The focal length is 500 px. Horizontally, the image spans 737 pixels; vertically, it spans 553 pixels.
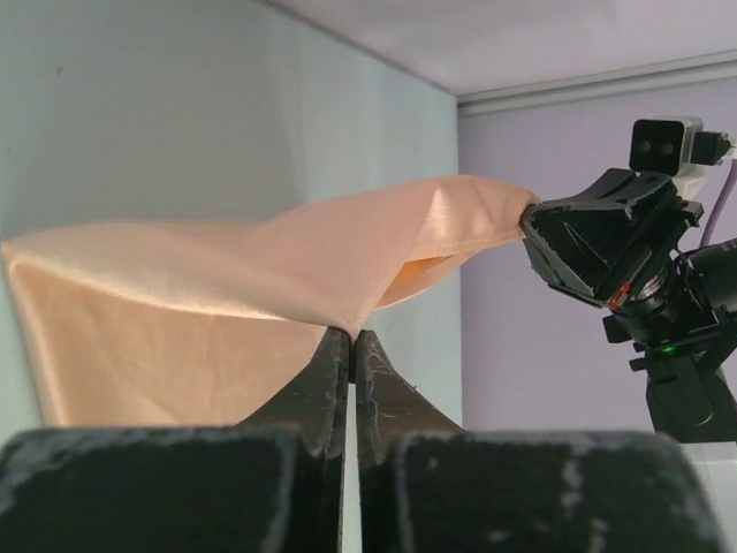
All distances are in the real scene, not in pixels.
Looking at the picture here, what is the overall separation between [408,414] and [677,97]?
747 millimetres

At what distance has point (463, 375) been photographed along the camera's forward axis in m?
0.851

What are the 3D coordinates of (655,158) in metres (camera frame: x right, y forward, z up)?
(0.219, 0.379, 0.090)

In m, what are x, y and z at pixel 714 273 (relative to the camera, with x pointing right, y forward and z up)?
(0.257, 0.369, 0.002)

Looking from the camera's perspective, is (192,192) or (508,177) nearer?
(192,192)

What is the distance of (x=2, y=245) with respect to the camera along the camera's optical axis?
239mm

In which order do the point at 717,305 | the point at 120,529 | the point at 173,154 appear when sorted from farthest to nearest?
the point at 717,305
the point at 173,154
the point at 120,529

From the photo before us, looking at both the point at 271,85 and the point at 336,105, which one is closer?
the point at 271,85

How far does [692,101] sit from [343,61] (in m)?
0.474

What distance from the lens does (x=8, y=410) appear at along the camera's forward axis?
0.243m

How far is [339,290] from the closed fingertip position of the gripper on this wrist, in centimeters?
1.6

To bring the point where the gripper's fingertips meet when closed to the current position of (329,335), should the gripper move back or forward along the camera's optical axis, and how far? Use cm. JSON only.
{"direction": "back", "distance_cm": 1.9}

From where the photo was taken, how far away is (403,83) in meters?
0.601

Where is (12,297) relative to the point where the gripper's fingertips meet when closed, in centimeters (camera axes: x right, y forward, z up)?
(-17.5, 9.3, 0.8)

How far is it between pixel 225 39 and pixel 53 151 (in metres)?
0.158

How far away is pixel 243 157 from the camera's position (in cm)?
37.7

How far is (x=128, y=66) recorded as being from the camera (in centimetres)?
29.3

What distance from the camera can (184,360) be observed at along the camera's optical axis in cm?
33.3

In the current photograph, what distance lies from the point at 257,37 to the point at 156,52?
3.97 inches

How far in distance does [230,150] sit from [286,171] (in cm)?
6.3

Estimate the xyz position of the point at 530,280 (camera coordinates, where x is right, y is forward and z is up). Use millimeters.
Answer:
(254, 782, -7)

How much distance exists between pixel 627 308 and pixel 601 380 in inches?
16.83

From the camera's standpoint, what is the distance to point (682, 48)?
581mm

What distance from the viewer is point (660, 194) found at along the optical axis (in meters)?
0.343

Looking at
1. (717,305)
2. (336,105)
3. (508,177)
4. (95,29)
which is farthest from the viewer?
(508,177)

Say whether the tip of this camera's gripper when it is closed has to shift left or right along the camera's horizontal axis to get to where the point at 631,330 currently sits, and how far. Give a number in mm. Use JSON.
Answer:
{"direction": "right", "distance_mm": 215}

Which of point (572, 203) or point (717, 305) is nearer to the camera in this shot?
point (572, 203)
